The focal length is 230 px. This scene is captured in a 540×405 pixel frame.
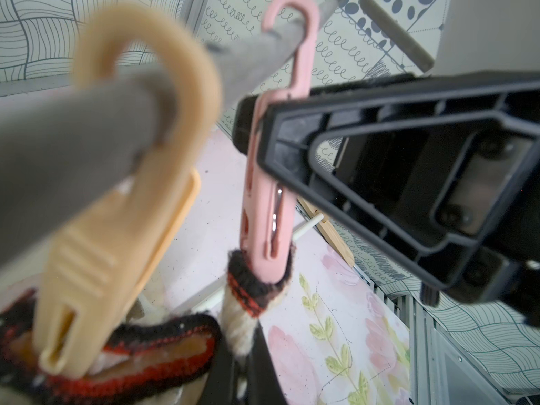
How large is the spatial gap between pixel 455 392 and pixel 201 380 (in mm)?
600

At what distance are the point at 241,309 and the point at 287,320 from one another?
301 millimetres

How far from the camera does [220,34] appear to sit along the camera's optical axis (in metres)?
0.463

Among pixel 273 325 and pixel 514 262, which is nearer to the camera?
pixel 514 262

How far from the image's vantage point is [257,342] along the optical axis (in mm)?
78

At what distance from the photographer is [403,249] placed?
0.084m

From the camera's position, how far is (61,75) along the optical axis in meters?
0.317

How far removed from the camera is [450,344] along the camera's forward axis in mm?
554

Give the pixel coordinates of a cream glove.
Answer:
(244, 286)

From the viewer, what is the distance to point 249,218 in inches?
2.95

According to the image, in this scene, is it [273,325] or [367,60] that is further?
[367,60]

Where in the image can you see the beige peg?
(105, 268)

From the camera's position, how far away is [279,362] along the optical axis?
30.6 centimetres

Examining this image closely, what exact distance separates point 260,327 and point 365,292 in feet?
1.486

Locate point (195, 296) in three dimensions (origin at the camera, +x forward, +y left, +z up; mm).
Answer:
(280, 93, -108)

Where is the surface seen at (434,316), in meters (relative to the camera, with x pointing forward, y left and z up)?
(0.567, -0.357, -0.235)

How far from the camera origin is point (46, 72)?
0.306 m

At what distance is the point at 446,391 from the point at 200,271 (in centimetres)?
49.6
